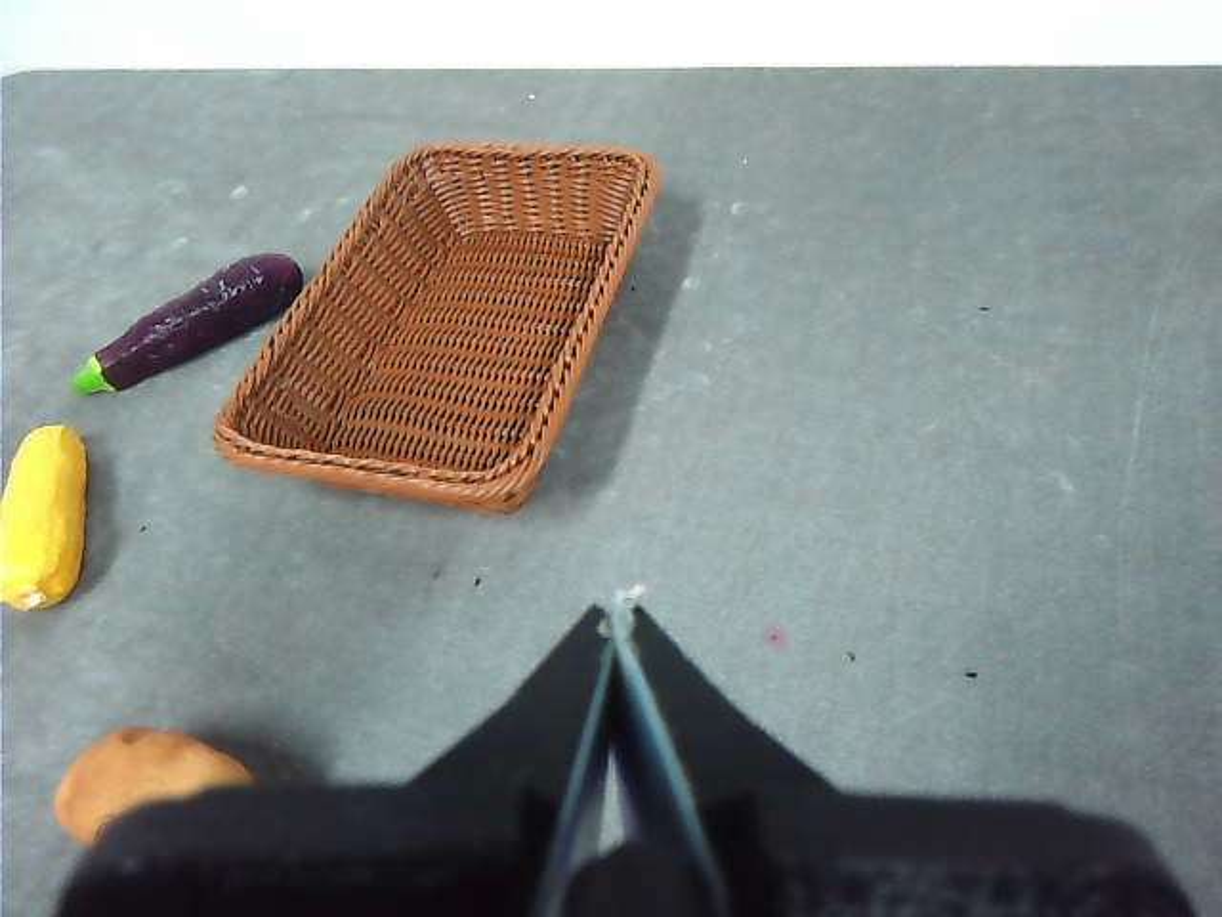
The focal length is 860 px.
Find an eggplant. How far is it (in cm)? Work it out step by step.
Pixel: (191, 319)
Opposite edges: (186, 293), (213, 347)
Size in pixels = sqrt((213 - 186)^2 + (347 - 293)^2) = 60 px
Physical size: about 3.9 cm
Distance from the camera = focal length * physical size / size in pixels = 860 * 3.9 / 60 = 55.9 cm
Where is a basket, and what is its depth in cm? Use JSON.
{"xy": [447, 316], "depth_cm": 57.3}
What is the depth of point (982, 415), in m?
0.482
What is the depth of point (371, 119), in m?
0.761
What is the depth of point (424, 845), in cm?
5.3
